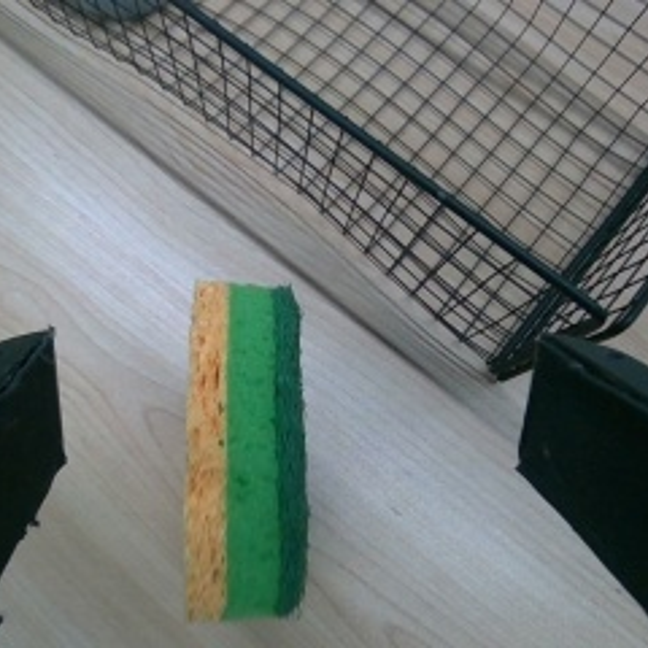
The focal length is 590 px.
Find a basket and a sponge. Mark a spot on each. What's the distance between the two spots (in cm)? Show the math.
Basket: at (517, 141), depth ≈ 26.2 cm
Sponge: at (247, 495), depth ≈ 12.3 cm
Gap across the image ≈ 17.0 cm
Depth gap = 26.2 - 12.3 = 13.9 cm
Total distance = √(gap across the image² + depth gap²) = √(17.0² + 13.9²) = 22.0 cm
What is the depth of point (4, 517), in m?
0.076
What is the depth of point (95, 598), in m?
0.209
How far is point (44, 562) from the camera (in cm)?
21.2
